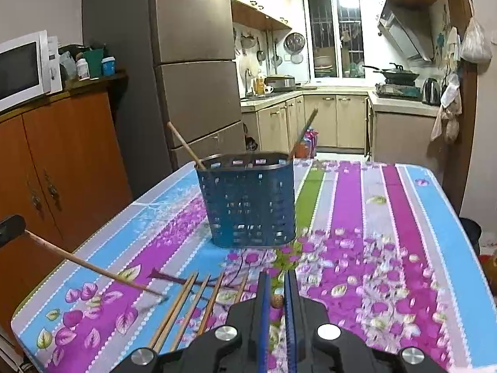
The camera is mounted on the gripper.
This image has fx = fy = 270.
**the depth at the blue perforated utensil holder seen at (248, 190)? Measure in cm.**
39.3 cm

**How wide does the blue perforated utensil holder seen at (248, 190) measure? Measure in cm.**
14.2 cm

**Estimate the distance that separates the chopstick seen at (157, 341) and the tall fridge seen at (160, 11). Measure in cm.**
109.3 cm

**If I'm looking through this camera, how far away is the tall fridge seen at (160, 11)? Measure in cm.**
74.4 cm

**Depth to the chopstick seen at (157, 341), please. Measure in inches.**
11.5 in

